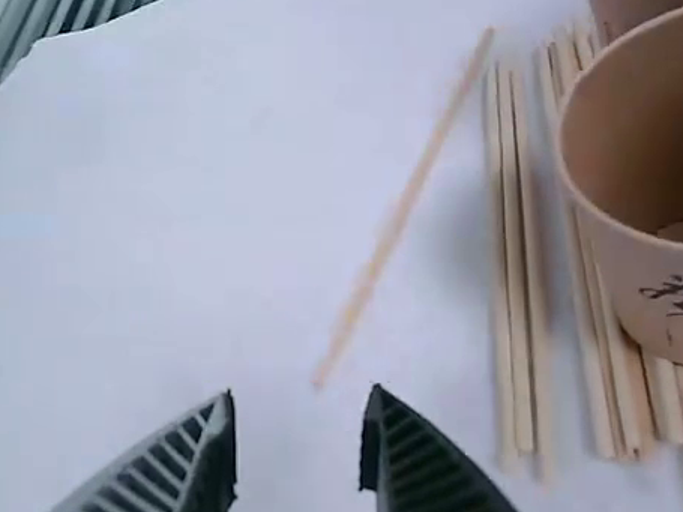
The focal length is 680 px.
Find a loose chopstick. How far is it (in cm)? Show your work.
Position in the image: (401, 212)
Edges: (315, 387), (491, 29)
Apparent size = √((491 - 315)² + (387 - 29)²) = 399 px
Actual size ≈ 18.8 cm
Depth = focal length × actual size / apparent size = 680 × 18.8 / 399 = 32.0 cm
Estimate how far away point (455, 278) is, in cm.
28.1
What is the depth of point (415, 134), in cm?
31.8
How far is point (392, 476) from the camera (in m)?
0.109
